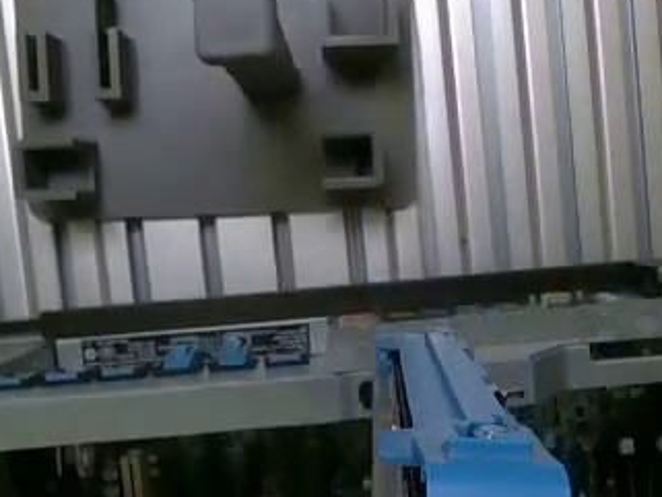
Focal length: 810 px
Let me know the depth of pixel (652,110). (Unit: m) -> approximately 0.435 m
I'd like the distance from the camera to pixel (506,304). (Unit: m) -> approximately 0.414 m
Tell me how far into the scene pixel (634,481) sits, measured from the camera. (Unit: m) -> approximately 0.419 m
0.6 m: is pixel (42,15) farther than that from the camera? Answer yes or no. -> no
